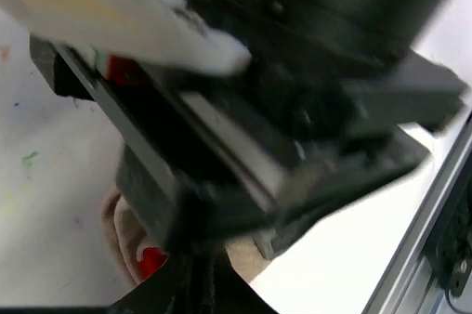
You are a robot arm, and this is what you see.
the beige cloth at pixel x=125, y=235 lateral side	Left.
